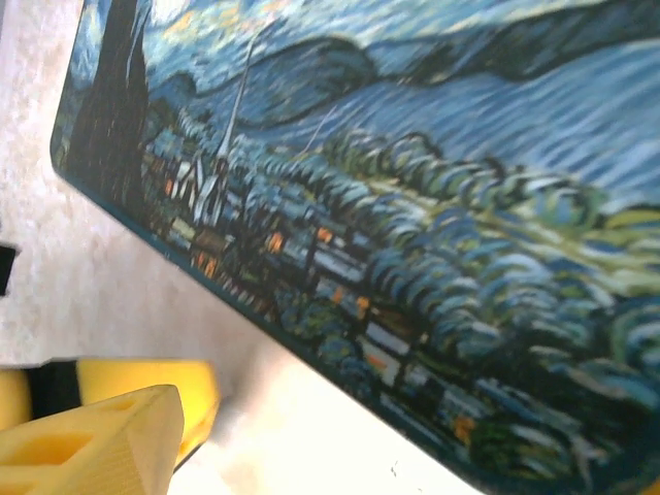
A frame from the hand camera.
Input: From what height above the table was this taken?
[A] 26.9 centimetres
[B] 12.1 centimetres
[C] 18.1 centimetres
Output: B
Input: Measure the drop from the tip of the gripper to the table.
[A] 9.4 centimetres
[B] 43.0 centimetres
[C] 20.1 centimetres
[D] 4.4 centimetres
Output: D
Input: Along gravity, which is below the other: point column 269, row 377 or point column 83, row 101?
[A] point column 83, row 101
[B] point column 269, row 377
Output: B
